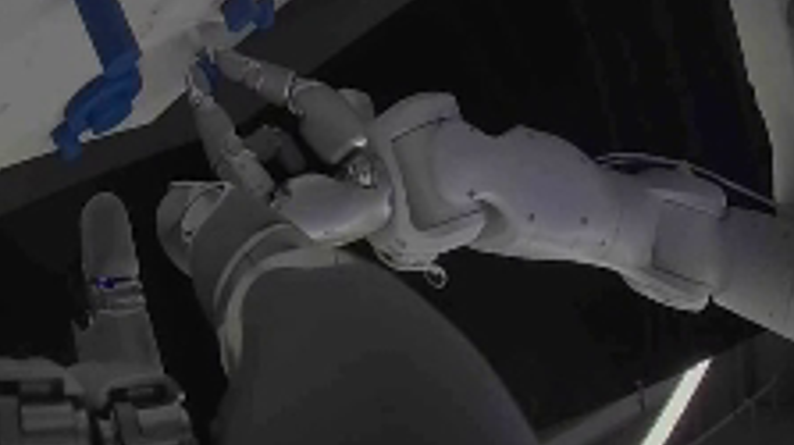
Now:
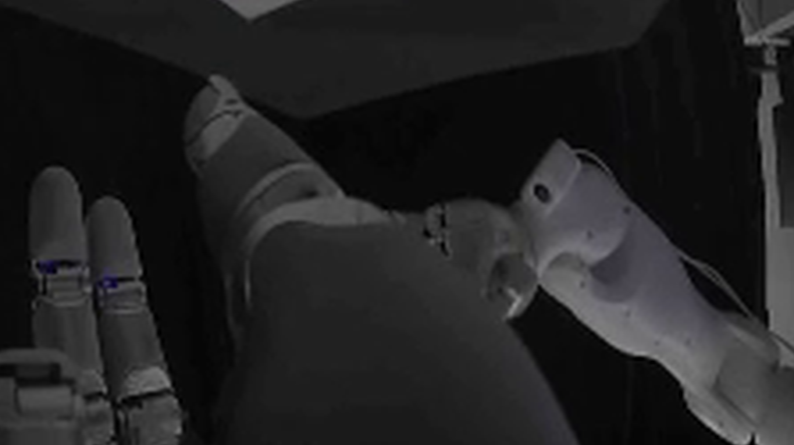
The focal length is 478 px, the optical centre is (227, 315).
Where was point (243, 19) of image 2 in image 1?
[145, 125]
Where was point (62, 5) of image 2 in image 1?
out of view
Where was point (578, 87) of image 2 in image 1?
out of view
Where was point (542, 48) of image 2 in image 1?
out of view
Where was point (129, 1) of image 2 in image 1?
[41, 180]
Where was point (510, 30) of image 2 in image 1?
out of view
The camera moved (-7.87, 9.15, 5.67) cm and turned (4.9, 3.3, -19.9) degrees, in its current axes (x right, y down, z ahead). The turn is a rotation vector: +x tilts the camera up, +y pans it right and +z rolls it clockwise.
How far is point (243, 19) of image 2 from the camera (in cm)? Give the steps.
Same point in image 1: (145, 125)
Lens distortion: too large to triangulate
Depth: about 44.7 cm
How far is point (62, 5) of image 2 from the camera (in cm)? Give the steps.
Same point in image 1: out of view, so can't triangulate
Depth: about 36.0 cm
